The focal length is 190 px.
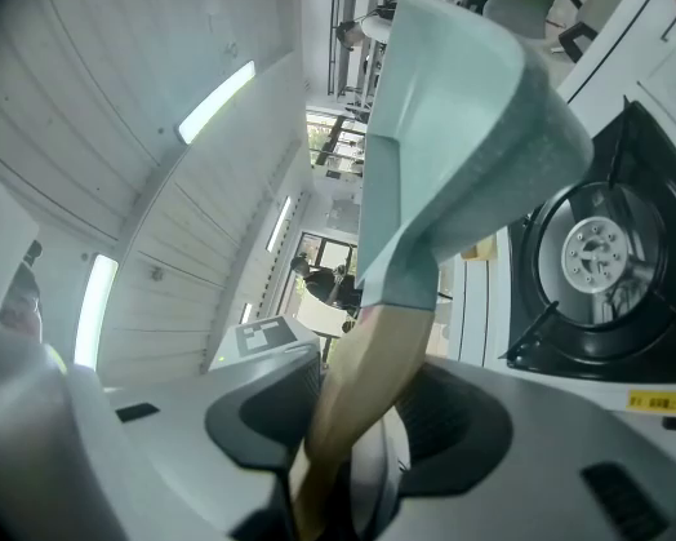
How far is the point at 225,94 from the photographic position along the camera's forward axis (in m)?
1.246

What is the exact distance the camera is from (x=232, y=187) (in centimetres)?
242.6

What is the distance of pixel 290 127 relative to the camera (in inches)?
127.83

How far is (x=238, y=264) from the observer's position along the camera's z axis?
302.1 cm

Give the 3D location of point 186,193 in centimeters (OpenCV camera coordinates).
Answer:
(-159.4, -77.0, 168.6)

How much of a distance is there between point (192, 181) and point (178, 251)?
75.8 centimetres

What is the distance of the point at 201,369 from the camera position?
2.632 meters

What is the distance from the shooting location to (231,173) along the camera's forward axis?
2.283m

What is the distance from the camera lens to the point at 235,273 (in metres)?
2.980

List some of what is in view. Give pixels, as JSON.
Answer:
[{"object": "burner", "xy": [596, 253]}, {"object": "pan", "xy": [453, 123]}]

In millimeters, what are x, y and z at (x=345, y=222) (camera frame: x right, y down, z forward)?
(172, -1222, 4884)

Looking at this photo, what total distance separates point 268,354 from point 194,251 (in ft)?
8.406

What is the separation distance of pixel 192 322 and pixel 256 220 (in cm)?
189.4

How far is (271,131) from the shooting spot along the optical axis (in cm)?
272.5
